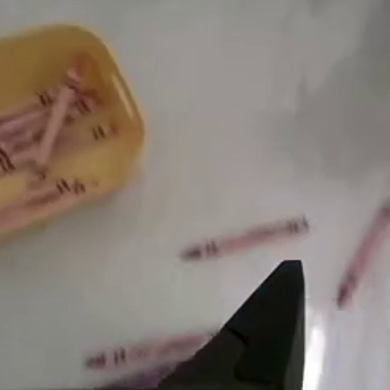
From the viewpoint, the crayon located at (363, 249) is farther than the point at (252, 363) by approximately 0.312 metres.
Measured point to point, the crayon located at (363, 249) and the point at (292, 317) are 0.321 metres apart.
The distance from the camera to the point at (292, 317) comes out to 0.078 metres.
